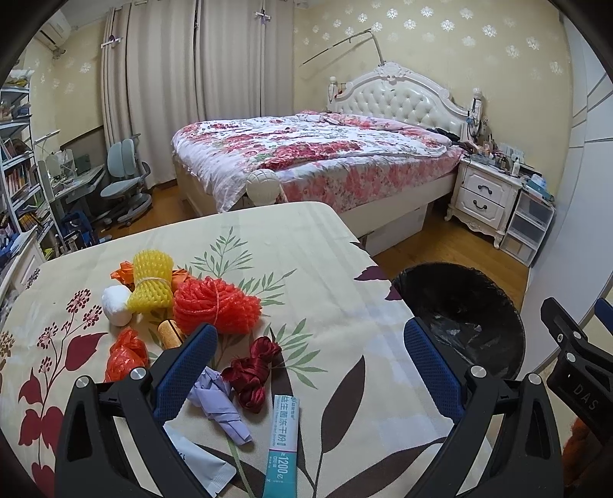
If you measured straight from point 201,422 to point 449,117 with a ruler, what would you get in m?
about 2.413 metres
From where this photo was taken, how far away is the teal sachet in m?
about 0.125 metres
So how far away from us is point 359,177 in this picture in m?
about 0.844 metres
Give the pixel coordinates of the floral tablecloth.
306,268
